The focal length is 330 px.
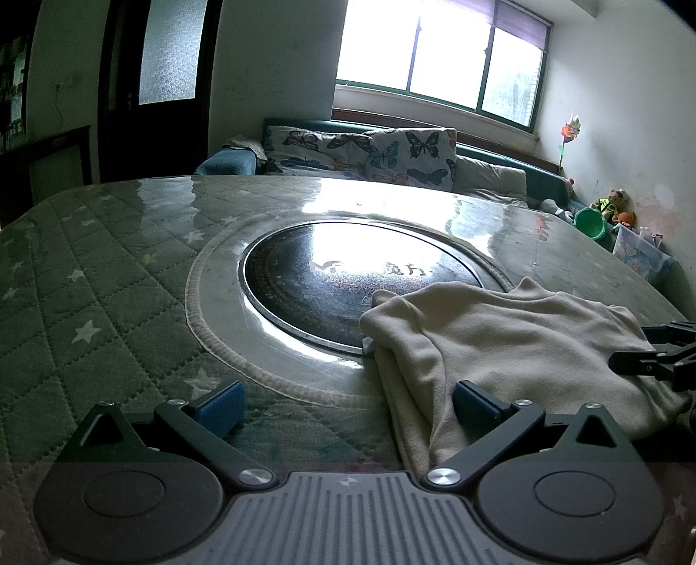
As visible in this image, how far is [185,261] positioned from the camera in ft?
0.88

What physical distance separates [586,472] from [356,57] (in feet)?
9.64

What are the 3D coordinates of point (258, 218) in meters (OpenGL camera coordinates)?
(-0.111, 0.104, -0.371)

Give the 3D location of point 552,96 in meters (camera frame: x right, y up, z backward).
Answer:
(1.928, 1.999, -2.156)

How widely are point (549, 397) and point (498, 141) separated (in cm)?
312.2

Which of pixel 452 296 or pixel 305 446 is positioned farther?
pixel 452 296

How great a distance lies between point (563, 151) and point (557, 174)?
0.24 m

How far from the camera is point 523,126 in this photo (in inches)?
99.88

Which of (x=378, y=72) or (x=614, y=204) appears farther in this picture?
(x=378, y=72)

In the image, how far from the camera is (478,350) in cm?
19.1

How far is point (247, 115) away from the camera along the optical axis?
169.5cm

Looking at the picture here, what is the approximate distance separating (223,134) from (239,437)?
2.09m

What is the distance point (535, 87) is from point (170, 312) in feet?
11.85

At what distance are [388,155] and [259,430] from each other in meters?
1.85

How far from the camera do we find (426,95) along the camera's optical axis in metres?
2.36

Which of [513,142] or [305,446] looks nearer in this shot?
[305,446]

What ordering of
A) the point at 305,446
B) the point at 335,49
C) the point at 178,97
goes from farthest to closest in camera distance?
the point at 178,97, the point at 335,49, the point at 305,446

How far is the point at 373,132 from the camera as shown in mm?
1695

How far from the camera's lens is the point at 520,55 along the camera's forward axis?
2102 mm

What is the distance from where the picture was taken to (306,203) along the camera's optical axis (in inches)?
17.13

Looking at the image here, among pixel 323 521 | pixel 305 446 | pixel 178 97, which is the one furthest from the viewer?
pixel 178 97

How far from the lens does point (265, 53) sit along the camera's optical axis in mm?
1481

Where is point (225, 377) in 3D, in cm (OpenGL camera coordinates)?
(-7.0, -4.1, -16.8)
